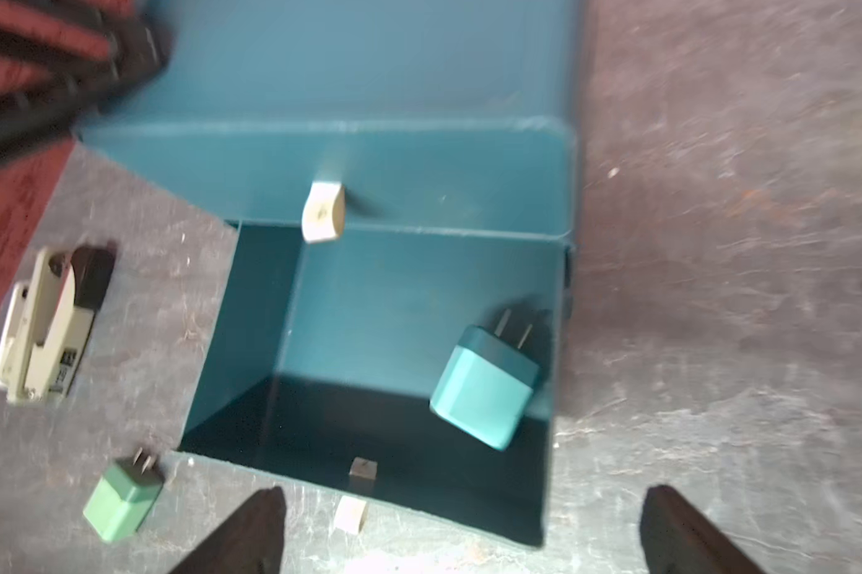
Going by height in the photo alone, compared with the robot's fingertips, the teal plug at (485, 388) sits higher.
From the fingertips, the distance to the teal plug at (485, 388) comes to 117 millimeters.
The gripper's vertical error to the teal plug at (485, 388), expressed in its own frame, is 54 millimeters down.
